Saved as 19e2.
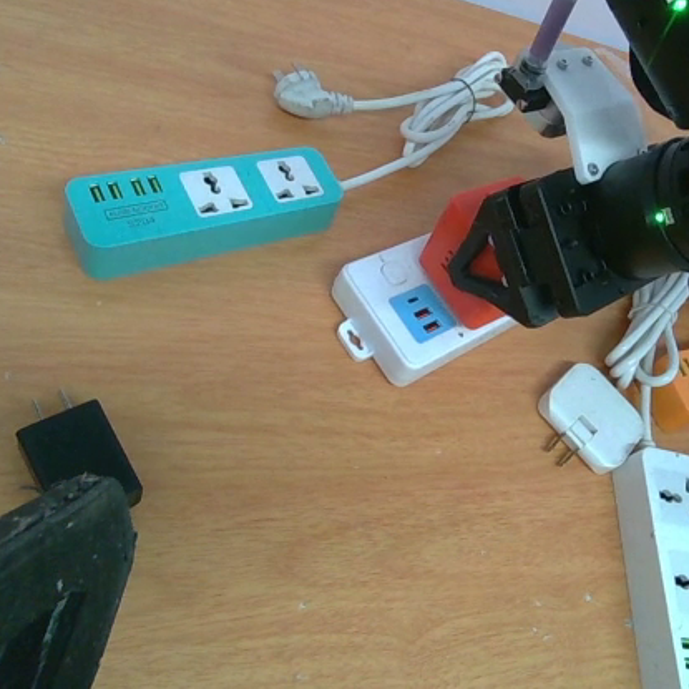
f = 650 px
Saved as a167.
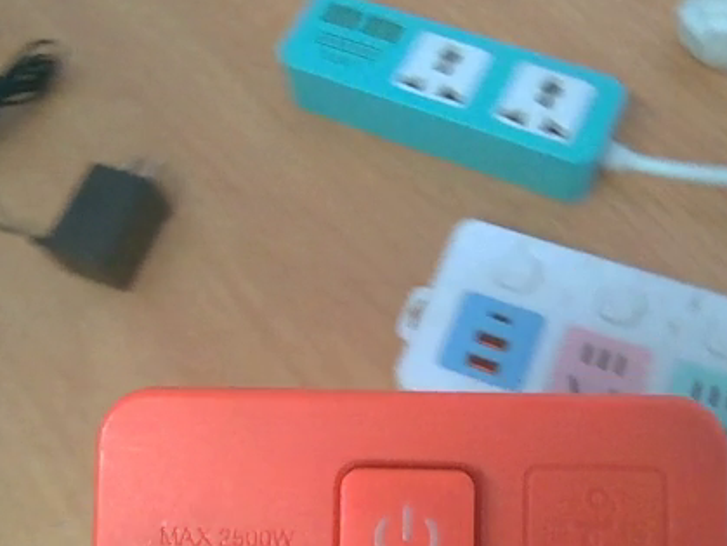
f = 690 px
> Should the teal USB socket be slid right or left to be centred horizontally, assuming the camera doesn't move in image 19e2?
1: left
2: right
2
